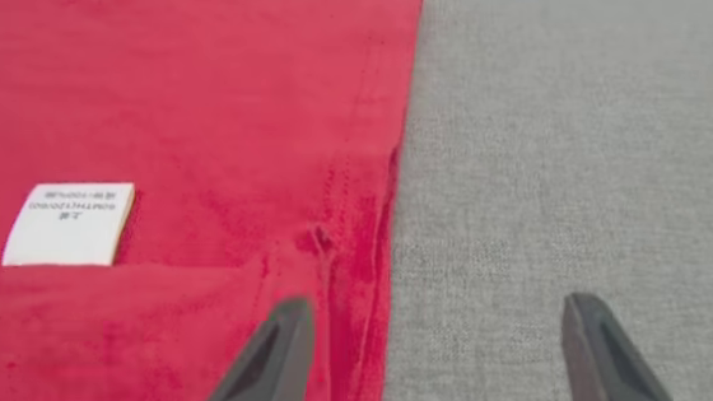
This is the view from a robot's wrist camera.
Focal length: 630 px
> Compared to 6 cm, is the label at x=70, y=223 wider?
no
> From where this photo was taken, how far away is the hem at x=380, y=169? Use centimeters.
18.3 cm
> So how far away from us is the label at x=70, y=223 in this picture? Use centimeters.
16.1 cm
